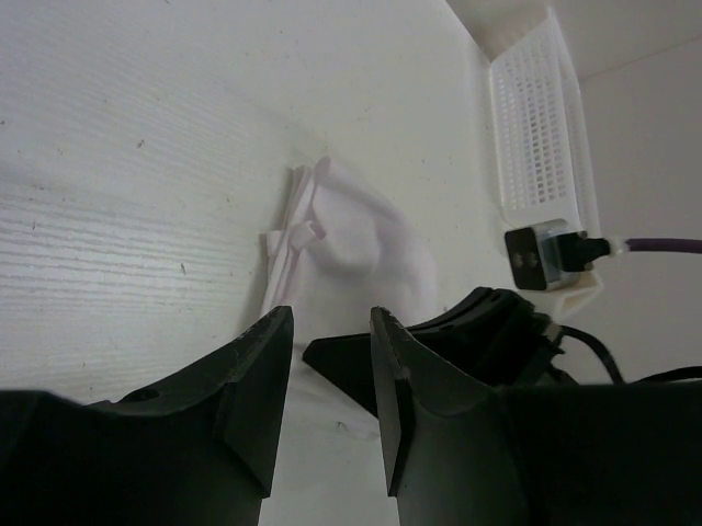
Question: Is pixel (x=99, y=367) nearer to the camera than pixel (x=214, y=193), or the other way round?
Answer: Pixel (x=99, y=367)

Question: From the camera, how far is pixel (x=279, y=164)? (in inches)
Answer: 11.2 inches

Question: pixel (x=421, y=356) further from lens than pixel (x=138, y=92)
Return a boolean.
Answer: False

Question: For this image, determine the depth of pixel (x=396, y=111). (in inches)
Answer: 16.7 inches

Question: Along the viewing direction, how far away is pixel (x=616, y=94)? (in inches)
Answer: 30.1 inches

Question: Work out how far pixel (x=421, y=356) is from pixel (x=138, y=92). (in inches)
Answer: 7.8 inches

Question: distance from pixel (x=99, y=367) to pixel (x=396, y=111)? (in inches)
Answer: 13.8 inches

